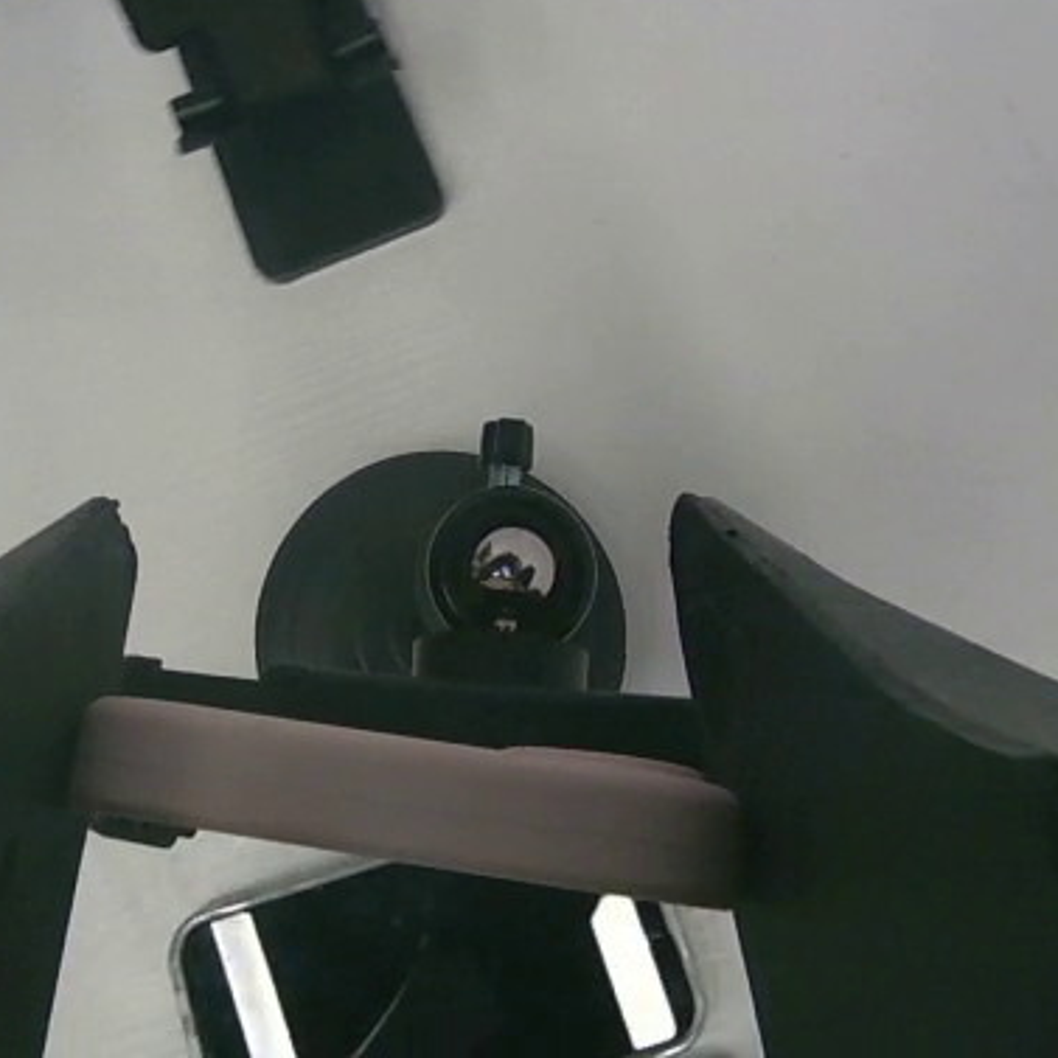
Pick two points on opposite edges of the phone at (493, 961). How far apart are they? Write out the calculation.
Real size ≈ 15.4 cm
Edge pixels: (172, 961), (686, 961)
Size in pixels = 686 - 172 = 514 px
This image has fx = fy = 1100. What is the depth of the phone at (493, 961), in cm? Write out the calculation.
Distance = focal length * real size / size in pixels = 1100 * 15.4 / 514 = 33.0 cm
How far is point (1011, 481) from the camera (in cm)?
33.9
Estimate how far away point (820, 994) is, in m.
0.097
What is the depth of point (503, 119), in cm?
38.3
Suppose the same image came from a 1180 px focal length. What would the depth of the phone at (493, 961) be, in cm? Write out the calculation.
Distance = focal length * real size / size in pixels = 1180 * 15.4 / 514 = 35.4 cm
